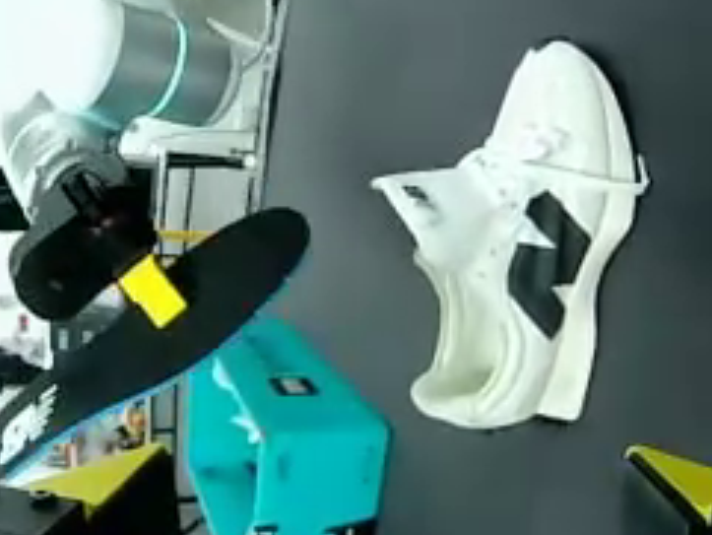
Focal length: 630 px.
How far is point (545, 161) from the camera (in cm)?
40.3
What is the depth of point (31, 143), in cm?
46.8
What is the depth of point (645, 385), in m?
0.40
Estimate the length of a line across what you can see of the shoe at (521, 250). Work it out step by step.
Physical span ~ 23.1 cm
Endpoints: (498, 118), (552, 418)
Span in pixels = sqrt((552 - 498)**2 + (418 - 118)**2) = 305 px
